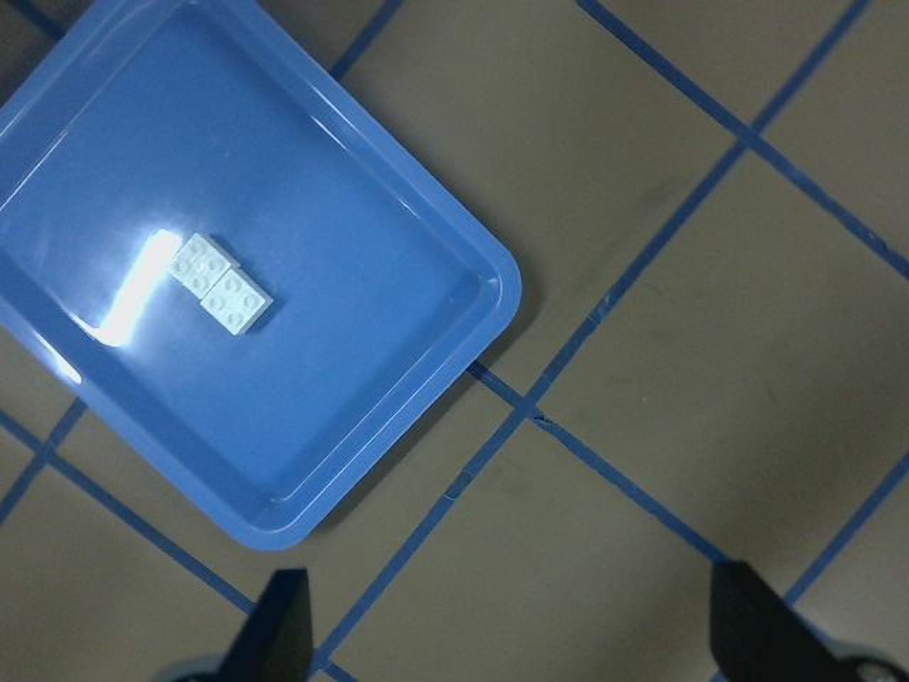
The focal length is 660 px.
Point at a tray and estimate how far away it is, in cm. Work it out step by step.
Location: (368, 172)
Opposite edges: (34, 72), (407, 429)
Size in the image = √((407 - 34)² + (429 - 72)²) = 516 px
True size ≈ 33.2 cm
Distance from the camera = focal length × true size / size in the image = 660 × 33.2 / 516 = 42.5 cm
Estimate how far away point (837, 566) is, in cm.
46.9
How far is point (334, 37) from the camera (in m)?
0.447
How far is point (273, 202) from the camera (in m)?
0.456
